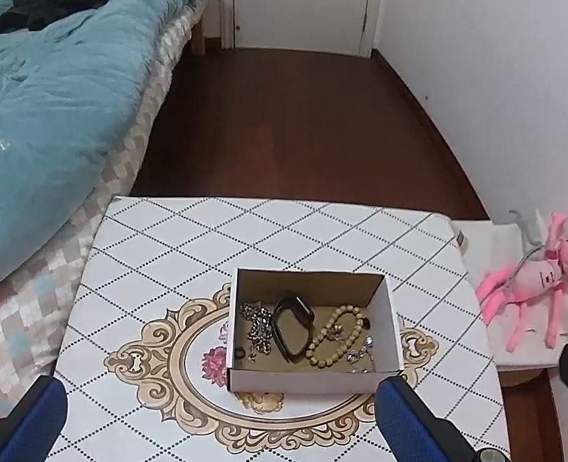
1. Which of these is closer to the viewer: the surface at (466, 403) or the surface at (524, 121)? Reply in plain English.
The surface at (466, 403) is closer to the camera.
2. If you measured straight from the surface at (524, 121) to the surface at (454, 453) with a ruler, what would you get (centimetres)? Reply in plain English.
118.9 centimetres
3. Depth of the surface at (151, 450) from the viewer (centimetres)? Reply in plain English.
Roughly 31.7 centimetres.
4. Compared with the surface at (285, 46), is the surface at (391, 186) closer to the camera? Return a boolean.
True
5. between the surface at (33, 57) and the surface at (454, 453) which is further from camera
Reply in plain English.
That's the surface at (33, 57).
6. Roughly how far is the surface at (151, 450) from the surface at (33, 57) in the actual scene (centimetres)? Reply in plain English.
I get 100.7 centimetres.
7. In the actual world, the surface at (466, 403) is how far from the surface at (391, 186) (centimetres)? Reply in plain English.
Around 103.3 centimetres.
